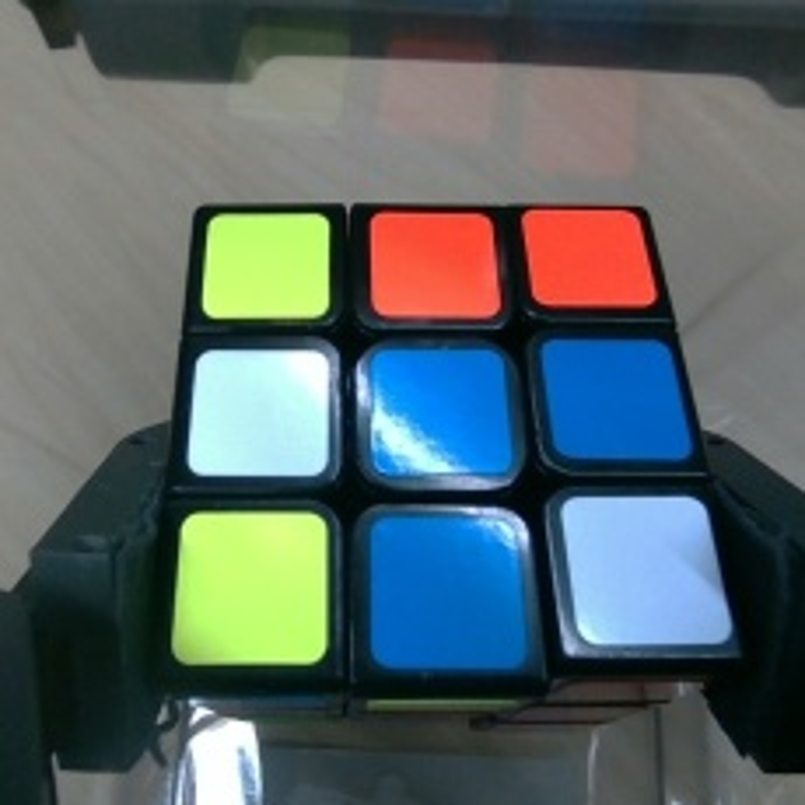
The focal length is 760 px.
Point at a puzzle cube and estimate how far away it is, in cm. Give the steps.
Pixel: (446, 439)
Edges: (173, 456), (701, 456)
Size in the image = 701 - 173 = 528 px
True size ≈ 5.6 cm
Distance = focal length * true size / size in the image = 760 * 5.6 / 528 = 8.1 cm
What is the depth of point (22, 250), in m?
0.193
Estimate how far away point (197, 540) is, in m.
0.077
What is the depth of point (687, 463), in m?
0.080
